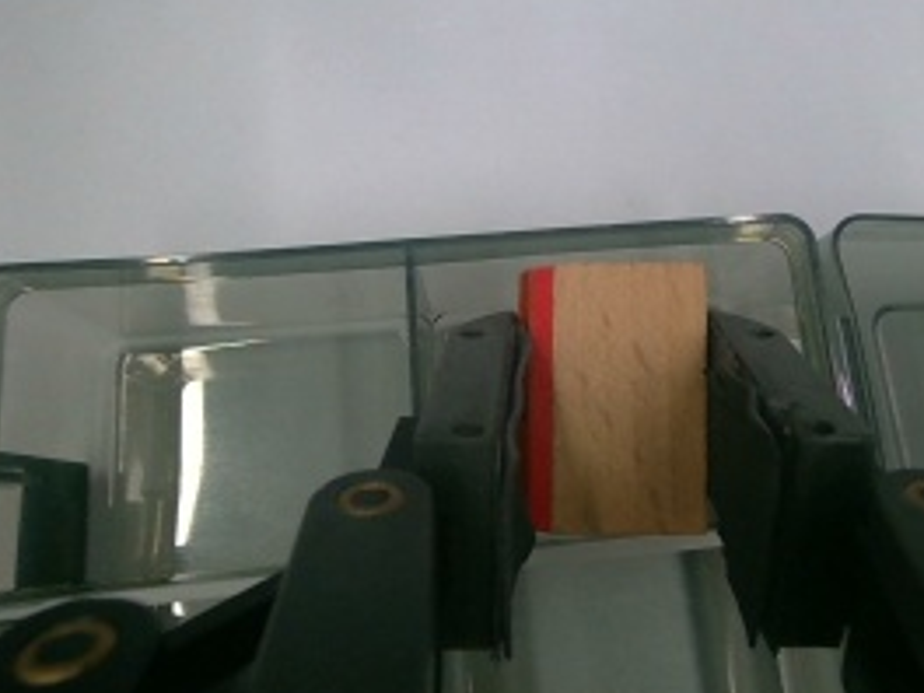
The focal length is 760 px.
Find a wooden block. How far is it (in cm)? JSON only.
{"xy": [614, 316], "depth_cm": 8.6}
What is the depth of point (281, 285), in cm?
12.2
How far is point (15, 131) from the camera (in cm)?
16.0
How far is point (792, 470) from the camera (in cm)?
6.9
